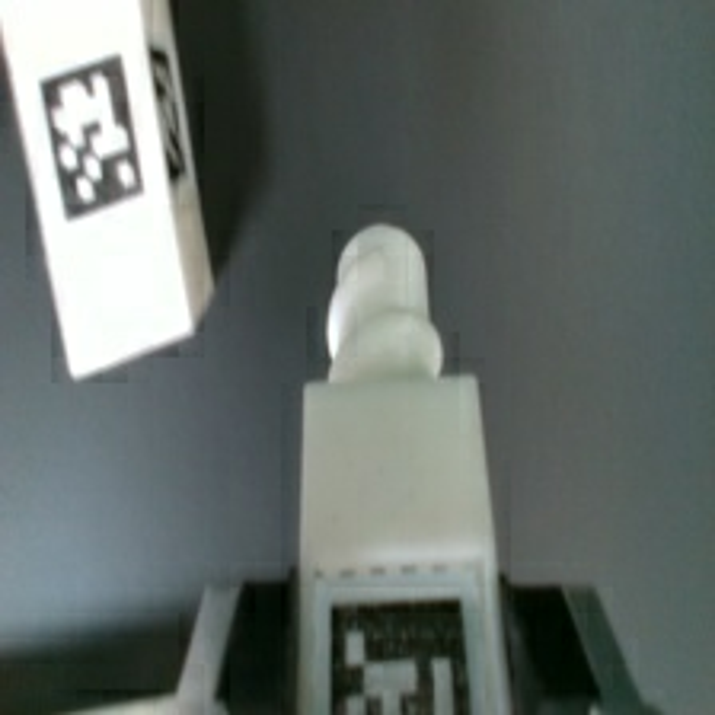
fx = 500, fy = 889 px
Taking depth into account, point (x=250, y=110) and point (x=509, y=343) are 3.7 inches apart.
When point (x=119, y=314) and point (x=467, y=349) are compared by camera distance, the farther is point (x=467, y=349).
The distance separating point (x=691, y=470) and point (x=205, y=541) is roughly 6.9 inches.
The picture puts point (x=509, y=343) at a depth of 6.8 inches.
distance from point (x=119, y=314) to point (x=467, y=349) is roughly 4.2 inches
